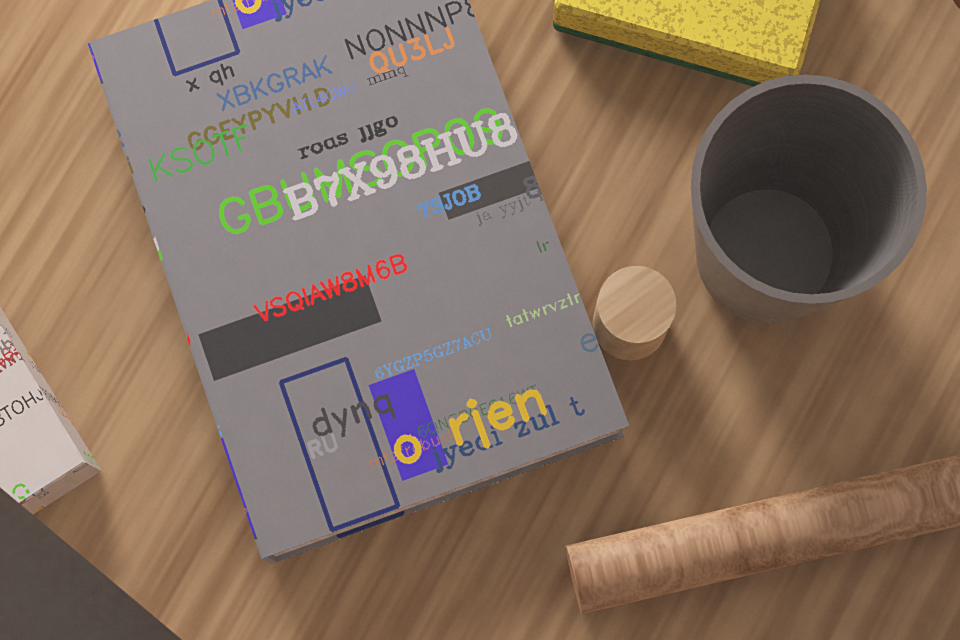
The cylinder at pixel (633, 312) has a width of 2.7 cm.
The cup at pixel (803, 197) is at a depth of 72.1 cm.
Along the camera's viewing axis, the book at pixel (355, 256) is 69.3 cm out.
The distance from the camera to the cylinder at pixel (633, 312) comes out to 68.1 cm.
